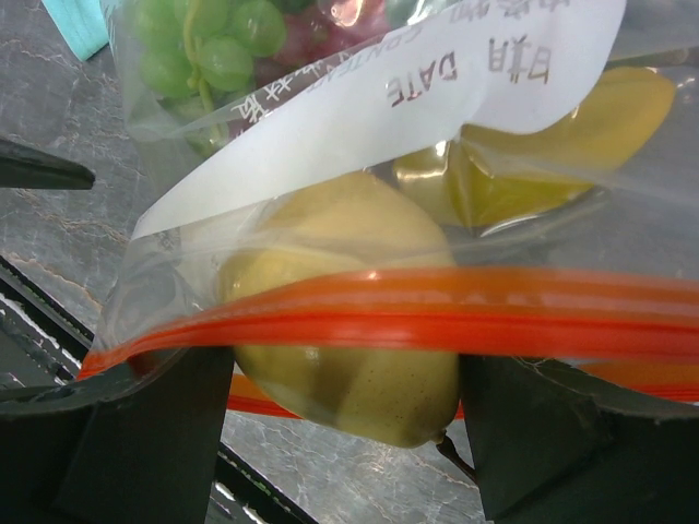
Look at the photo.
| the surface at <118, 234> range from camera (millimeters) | 248 |
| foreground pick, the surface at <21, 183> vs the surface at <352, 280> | surface at <352, 280> |
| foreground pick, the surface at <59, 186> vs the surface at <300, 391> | surface at <300, 391> |
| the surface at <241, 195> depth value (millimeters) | 100 |
